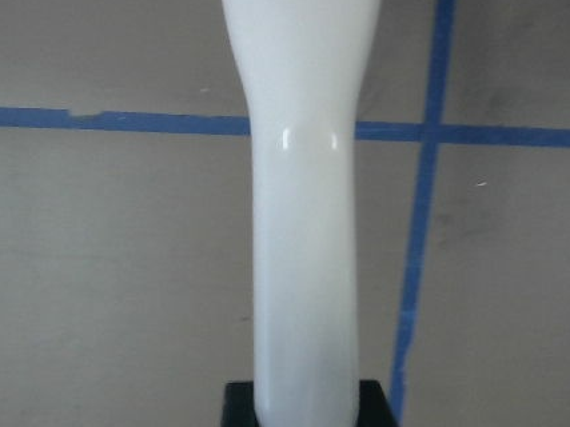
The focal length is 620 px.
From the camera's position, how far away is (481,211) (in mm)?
346

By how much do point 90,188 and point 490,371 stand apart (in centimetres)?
25.4

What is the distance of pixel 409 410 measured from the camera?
37.7 centimetres

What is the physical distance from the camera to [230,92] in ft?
1.04

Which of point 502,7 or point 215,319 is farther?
point 215,319

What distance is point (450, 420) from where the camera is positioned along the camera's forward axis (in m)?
0.38

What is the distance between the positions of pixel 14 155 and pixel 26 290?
7.6 centimetres

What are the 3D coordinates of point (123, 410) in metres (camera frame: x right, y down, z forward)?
(-0.095, 0.116, 0.364)

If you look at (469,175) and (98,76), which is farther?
(469,175)

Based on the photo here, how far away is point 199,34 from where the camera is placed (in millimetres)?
309

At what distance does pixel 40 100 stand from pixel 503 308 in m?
0.28

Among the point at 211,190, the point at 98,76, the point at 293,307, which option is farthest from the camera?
the point at 211,190

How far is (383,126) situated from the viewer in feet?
1.08

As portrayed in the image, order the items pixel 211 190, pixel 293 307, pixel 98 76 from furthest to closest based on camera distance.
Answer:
pixel 211 190 → pixel 98 76 → pixel 293 307

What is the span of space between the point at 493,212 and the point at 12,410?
29.9 centimetres

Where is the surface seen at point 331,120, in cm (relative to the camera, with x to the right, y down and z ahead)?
(1.0, -2.1, 13.6)

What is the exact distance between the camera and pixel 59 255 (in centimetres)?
33.6

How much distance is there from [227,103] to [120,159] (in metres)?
0.06

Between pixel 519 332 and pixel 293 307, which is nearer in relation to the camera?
pixel 293 307

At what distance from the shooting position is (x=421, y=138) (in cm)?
33.2

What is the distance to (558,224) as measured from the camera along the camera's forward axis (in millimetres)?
351

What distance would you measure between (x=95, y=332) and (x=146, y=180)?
0.310 feet

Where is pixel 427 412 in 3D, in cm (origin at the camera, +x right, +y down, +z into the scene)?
(8.5, 12.0, 37.8)
